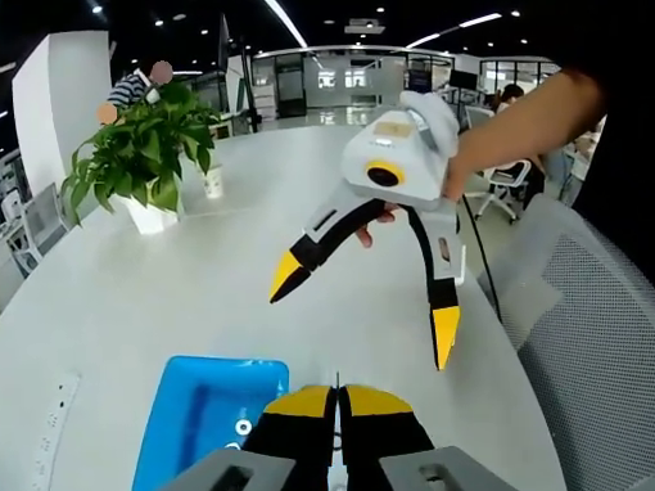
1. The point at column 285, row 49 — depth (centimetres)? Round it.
Somewhere near 474 cm.
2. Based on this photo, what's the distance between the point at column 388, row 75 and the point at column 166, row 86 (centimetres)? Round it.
About 590 cm apart.
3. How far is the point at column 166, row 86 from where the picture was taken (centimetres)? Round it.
That's 43 cm.
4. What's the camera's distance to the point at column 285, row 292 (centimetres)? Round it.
The camera is 24 cm from the point at column 285, row 292.
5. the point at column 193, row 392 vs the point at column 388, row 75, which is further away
The point at column 388, row 75 is the more distant one.
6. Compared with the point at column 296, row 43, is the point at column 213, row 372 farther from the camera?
No.
